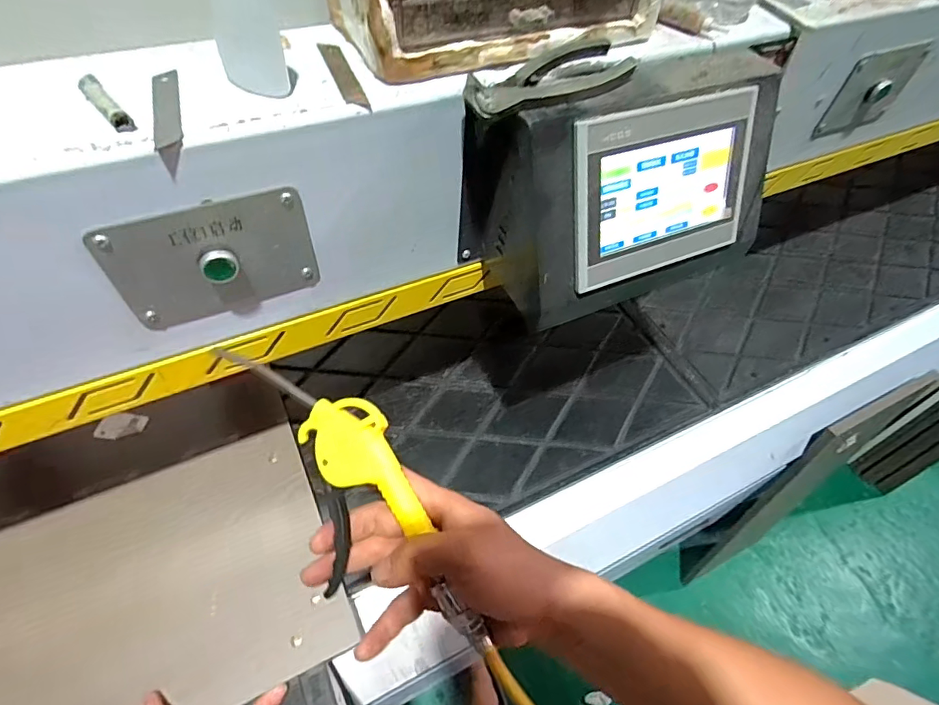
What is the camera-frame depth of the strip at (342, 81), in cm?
39.8
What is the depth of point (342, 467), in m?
0.309
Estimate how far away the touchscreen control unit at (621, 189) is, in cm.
48.2
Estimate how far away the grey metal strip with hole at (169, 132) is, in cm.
35.8
